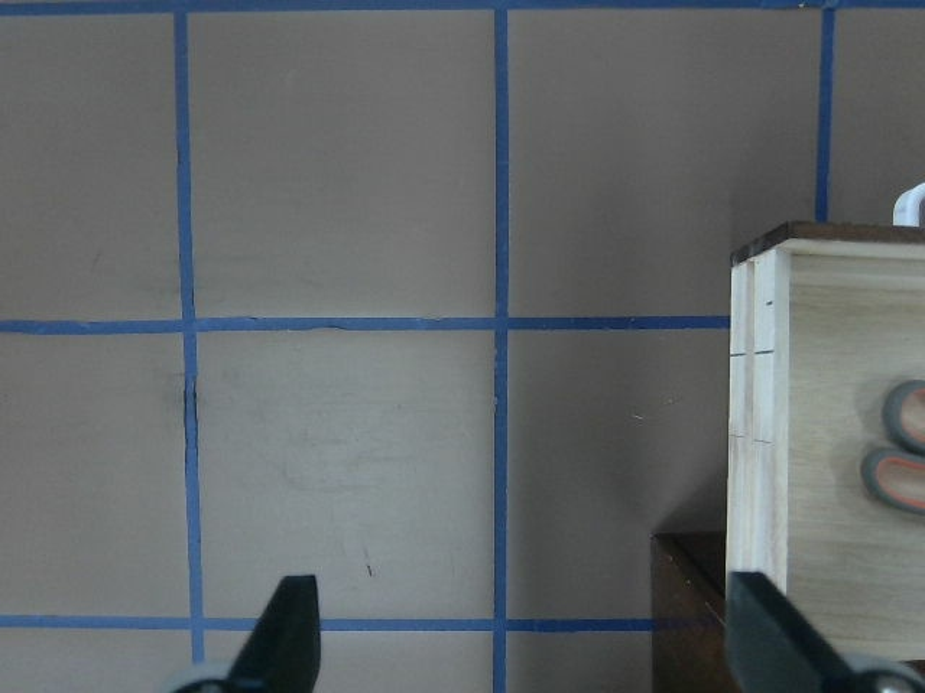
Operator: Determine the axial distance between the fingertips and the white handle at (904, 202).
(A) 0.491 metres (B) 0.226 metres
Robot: (B)
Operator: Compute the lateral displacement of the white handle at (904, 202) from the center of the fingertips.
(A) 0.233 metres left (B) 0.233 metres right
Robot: (B)
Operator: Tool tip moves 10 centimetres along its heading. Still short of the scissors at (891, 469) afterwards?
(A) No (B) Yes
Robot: (B)
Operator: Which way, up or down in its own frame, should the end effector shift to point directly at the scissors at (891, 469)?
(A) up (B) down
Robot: (B)
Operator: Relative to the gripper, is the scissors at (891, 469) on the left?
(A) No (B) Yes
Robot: (A)
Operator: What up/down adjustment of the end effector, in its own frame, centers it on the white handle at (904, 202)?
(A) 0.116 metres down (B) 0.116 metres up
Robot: (B)
